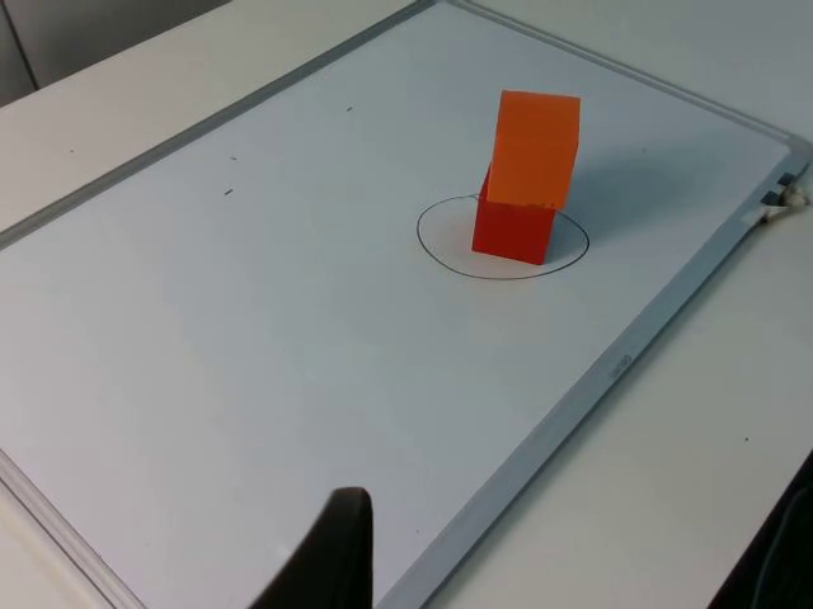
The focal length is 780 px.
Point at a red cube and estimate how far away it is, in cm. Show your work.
Pixel: (511, 229)
Edge pixels: (476, 213), (552, 230)
Size in the image = √((552 − 476)² + (230 − 213)²) = 78 px
Physical size ≈ 5.0 cm
Distance = focal length × physical size ÷ size in the image = 780 × 5.0 ÷ 78 = 50.0 cm
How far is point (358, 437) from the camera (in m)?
0.441
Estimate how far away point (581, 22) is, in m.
0.757
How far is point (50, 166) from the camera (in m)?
0.614
